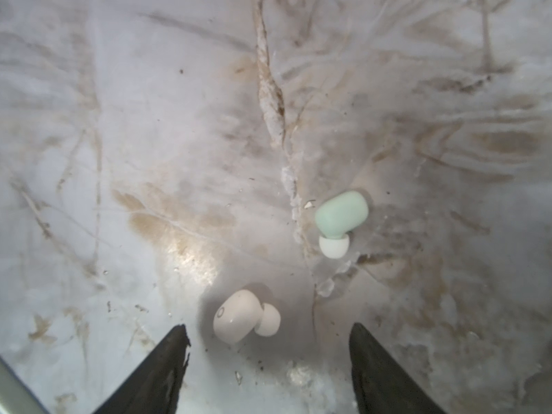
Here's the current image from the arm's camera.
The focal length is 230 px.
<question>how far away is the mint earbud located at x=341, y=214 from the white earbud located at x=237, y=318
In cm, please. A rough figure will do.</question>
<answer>6 centimetres</answer>
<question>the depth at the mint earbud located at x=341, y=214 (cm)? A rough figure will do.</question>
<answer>9 centimetres</answer>
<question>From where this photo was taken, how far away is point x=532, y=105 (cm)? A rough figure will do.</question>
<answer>10 centimetres</answer>
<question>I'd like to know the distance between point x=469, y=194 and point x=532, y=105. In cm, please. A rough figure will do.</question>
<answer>4 centimetres</answer>
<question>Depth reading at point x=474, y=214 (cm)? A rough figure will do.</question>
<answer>10 centimetres</answer>
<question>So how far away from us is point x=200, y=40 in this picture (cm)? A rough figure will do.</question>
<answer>11 centimetres</answer>
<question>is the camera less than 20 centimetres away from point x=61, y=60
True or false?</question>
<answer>true</answer>
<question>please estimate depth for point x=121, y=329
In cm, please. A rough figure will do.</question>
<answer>11 centimetres</answer>
